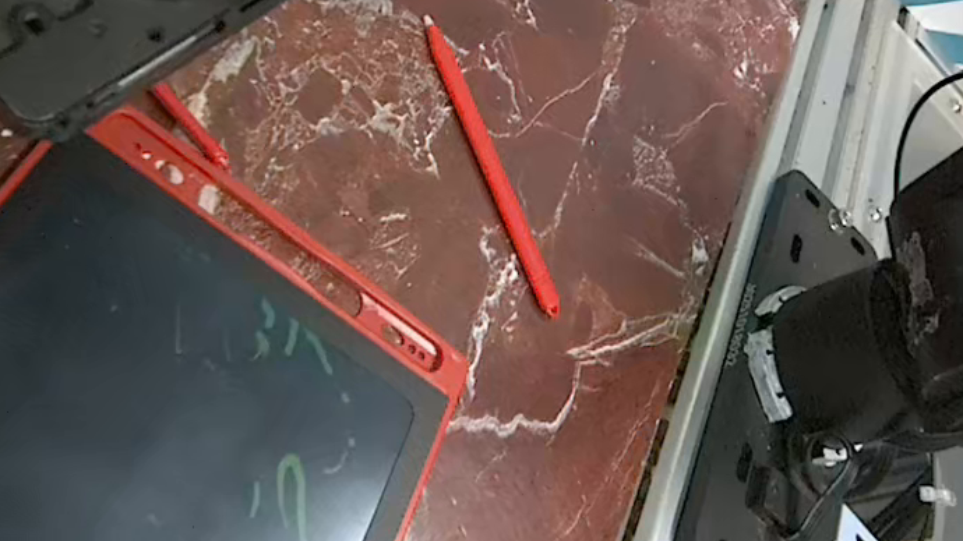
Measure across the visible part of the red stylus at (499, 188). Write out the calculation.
True size ≈ 11.6 cm
Endpoints: (427, 20), (555, 315)
Size in pixels = √((555 − 427)² + (315 − 20)²) = 322 px
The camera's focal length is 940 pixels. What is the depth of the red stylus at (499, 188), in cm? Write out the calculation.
Depth = focal length × true size / size in pixels = 940 × 11.6 / 322 = 33.9 cm
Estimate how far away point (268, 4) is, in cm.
21.6
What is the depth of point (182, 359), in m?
0.26
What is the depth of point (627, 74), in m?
0.43
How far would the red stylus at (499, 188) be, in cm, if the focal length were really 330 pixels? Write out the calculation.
Depth = focal length × true size / size in pixels = 330 × 11.6 / 322 = 11.9 cm
